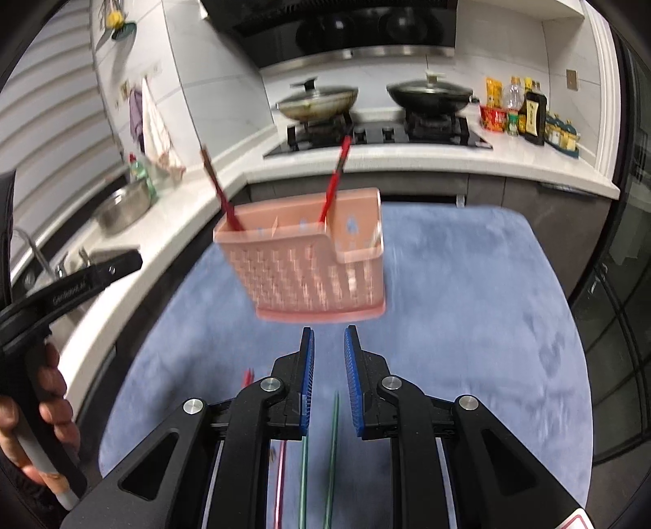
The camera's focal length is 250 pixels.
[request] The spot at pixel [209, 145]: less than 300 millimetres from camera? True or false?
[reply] false
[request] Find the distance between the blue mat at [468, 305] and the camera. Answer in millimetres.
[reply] 304 millimetres
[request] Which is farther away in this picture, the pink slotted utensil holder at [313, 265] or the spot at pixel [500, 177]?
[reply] the spot at pixel [500, 177]
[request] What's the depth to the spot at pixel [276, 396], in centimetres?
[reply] 7.2 centimetres
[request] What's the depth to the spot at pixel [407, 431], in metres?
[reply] 0.056 metres
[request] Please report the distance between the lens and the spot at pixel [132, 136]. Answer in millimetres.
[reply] 620 millimetres
